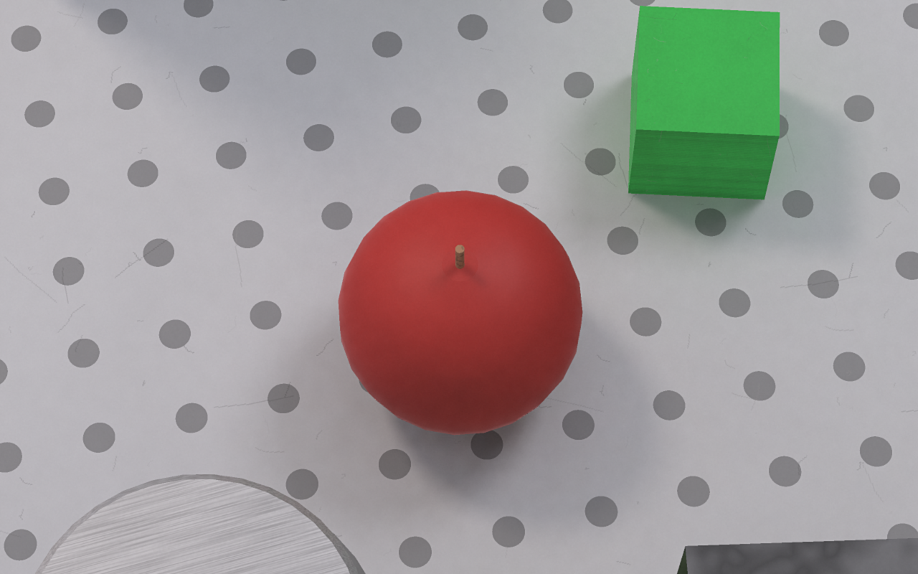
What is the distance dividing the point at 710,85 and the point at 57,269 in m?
0.204

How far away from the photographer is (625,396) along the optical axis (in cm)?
76.7

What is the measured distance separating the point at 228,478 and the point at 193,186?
202mm

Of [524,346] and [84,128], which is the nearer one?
[524,346]

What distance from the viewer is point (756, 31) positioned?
770mm

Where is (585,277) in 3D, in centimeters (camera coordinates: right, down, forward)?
(3.8, -0.3, 78.3)

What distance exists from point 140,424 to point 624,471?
143mm

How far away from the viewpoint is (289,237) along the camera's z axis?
789 millimetres

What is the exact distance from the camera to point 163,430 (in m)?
0.763

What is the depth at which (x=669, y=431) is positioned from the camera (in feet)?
2.501

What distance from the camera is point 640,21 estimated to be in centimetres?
77.2

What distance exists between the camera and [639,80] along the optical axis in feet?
2.505

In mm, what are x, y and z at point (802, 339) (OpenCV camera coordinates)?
(103, 16, 774)

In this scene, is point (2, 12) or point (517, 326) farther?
point (2, 12)

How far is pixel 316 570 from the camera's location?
600 millimetres

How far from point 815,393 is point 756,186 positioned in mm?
66

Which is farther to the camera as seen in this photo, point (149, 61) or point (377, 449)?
point (149, 61)
